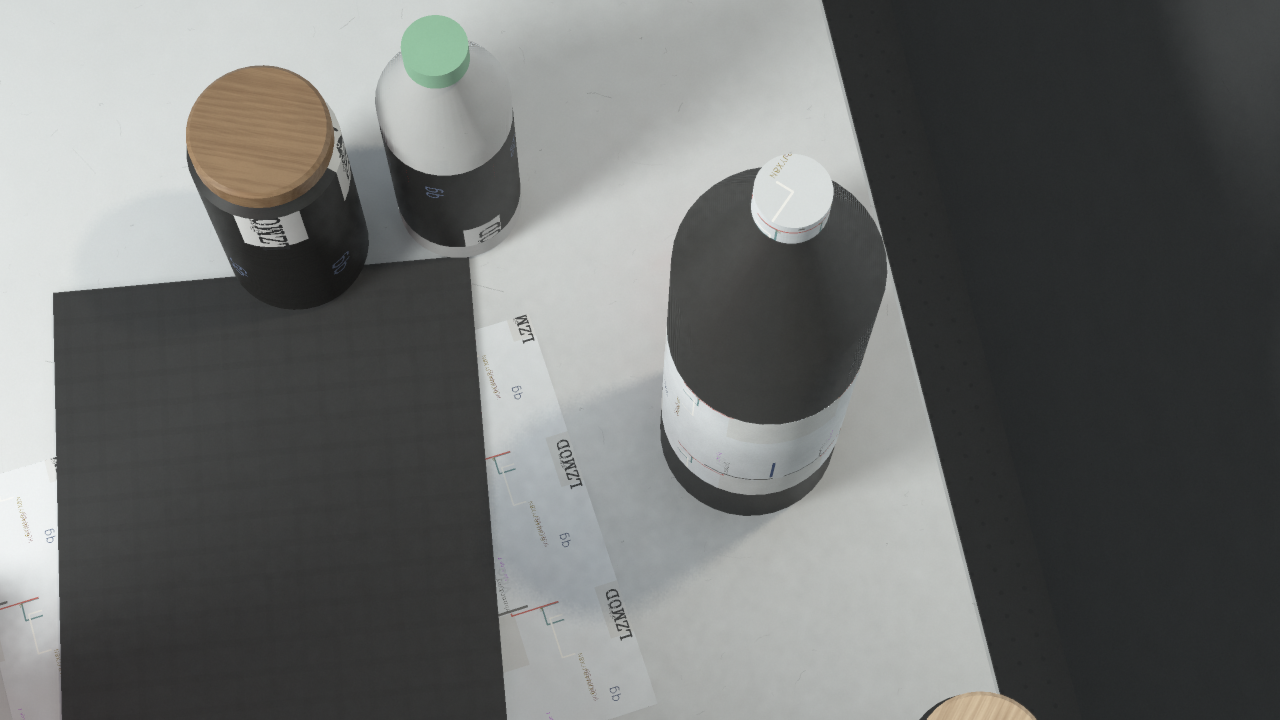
Operator: which of the spot at <817, 421> and the spot at <938, 348> does the camera see from farther away
Robot: the spot at <938, 348>
Operator: which of the spot at <1002, 496> and the bottle at <449, 139> does the camera see from farther away
Robot: the spot at <1002, 496>
Operator: which of the spot at <346, 136> and the jar at <277, 186> does the camera see from farther away
Robot: the spot at <346, 136>
Operator: Depth of the spot at <129, 665> from the viewer?
Robot: 43.8 inches
Operator: The spot at <425, 116> — depth?
Robot: 41.2 inches
Operator: In this picture, how far from the camera is the spot at <976, 698>?
Robot: 38.3 inches
